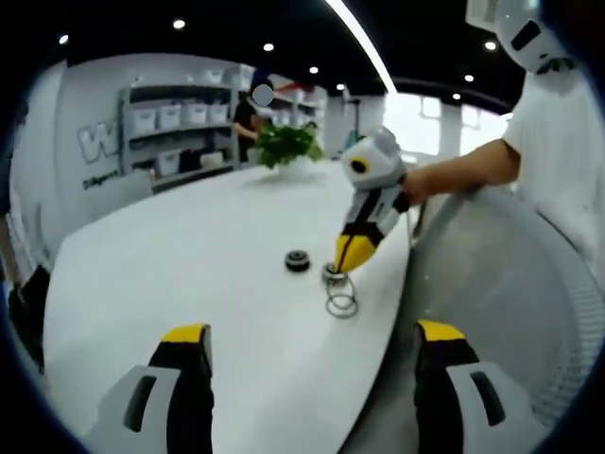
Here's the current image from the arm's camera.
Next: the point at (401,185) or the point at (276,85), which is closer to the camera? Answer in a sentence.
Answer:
Of the point at (401,185) and the point at (276,85), the shallower in depth is the point at (401,185).
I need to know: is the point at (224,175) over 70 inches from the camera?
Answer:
no
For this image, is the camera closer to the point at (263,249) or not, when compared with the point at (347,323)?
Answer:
no
